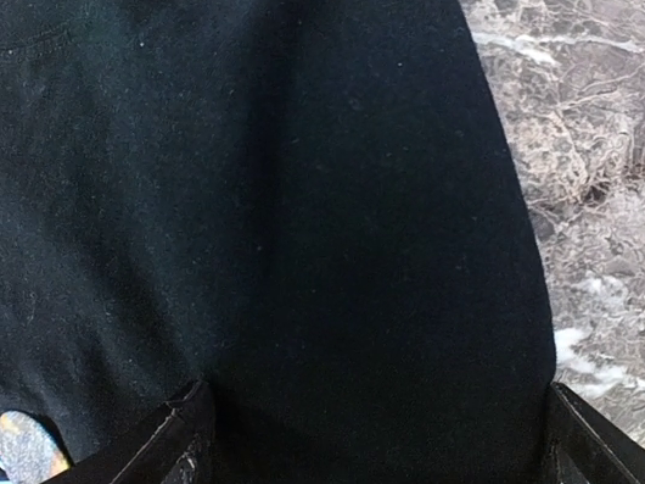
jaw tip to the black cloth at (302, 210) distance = 5.3 cm
